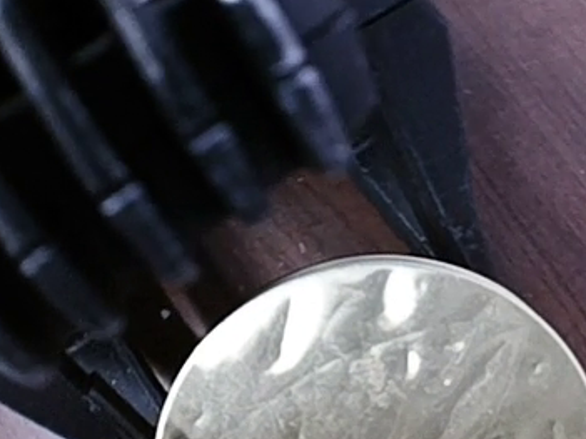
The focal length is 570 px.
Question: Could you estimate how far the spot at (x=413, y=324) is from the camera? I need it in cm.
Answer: It's 9.2 cm away.

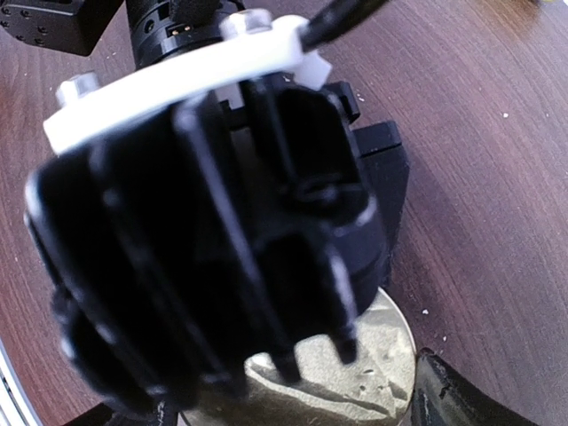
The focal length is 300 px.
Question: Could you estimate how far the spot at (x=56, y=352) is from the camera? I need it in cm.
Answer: It's 14.3 cm away.

